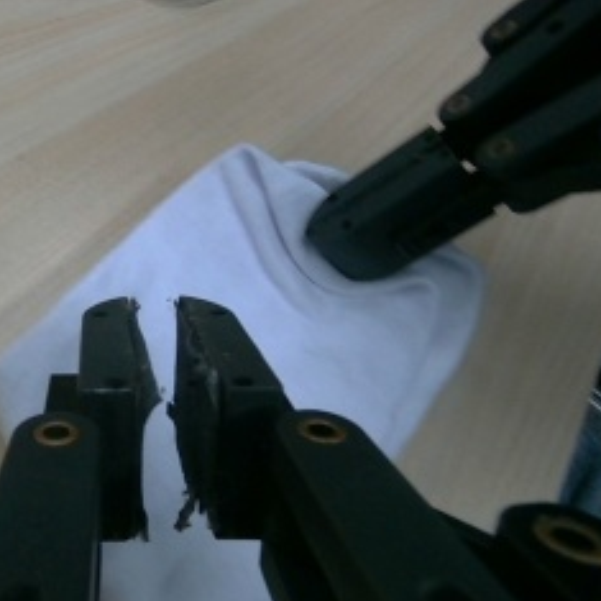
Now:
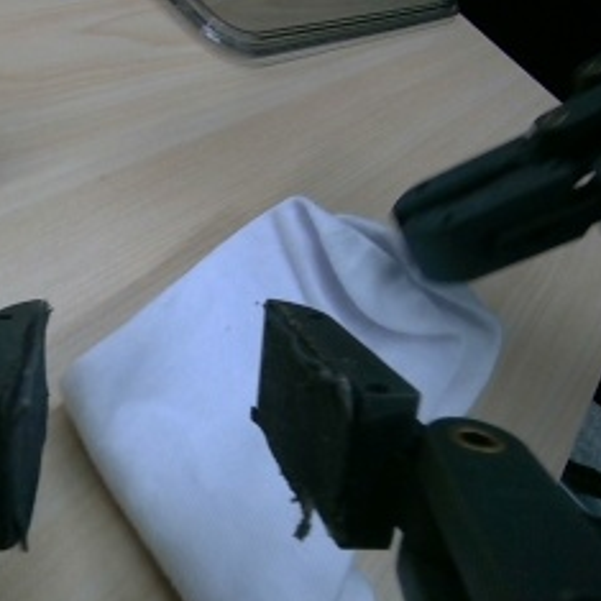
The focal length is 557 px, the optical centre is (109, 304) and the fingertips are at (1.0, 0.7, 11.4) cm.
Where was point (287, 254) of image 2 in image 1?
[238, 211]
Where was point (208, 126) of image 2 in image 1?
[141, 80]
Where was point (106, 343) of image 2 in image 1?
[23, 341]
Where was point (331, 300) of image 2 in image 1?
[287, 260]
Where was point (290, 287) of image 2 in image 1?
[243, 248]
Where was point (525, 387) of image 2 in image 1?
[536, 319]
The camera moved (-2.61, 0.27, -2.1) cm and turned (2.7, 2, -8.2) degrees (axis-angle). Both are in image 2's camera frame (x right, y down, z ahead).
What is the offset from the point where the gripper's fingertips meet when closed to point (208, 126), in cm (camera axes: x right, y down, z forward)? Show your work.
In image 1: (141, 80)
Lens distortion: small
Corrected for the turn = (141, 80) rotated by (-2.7, -2, 8.2) degrees = (150, 116)
Parallax in x = 150 − 208 = -58 px
Pixels from centre = 150 − 109 = 41 px
Depth = (focal length × move right − pixels from centre × move ahead) ÷ parallax = (557 × (-2.61) − 41 × (-2.1)) ÷ (-58) = (-1453.77 − (-86.1)) ÷ (-58) = -1367.67 ÷ (-58) = 23.6 cm
Right of the camera = (x − centre x) × depth ÷ focal length = (208 − 109) × 23.6 ÷ 557 = 4.2 cm
Down from the camera = (y − centre y) × depth ÷ focal length = (126 − 304) × 23.6 ÷ 557 = -7.5 cm
Offset = (right, down, depth) − fingertips = (4.2, -7.5, 23.6) − (1.0, 0.7, 11.4) = (3.2, -8.2, 12.2) cm
Between the fingers? no
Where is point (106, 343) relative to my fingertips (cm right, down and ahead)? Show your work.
In image 1: (23, 341)
Lens distortion: small
Corrected for the turn = (23, 341) rotated by (-2.7, -2, 8.2) degrees = (-4, 353)
Parallax in x = -4 − 106 = -110 px
Pixels from centre = -4 − 109 = -113 px
Depth = (focal length × move right − pixels from centre × move ahead) ÷ parallax = (557 × (-2.61) − (-113) × (-2.1)) ÷ (-110) = (-1453.77 − 237.3) ÷ (-110) = -1691.07 ÷ (-110) = 15.4 cm
Right of the camera = (x − centre x) × depth ÷ focal length = (106 − 109) × 15.4 ÷ 557 = -0.1 cm
Down from the camera = (y − centre y) × depth ÷ focal length = (343 − 304) × 15.4 ÷ 557 = 1.1 cm
Offset = (right, down, depth) − fingertips = (-0.1, 1.1, 15.4) − (1.0, 0.7, 11.4) = (-1.1, 0.4, 4.0) cm
Between the fingers? no
